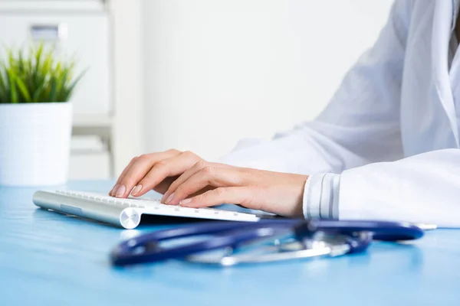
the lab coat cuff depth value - 97 cm.
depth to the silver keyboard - 92 cm.
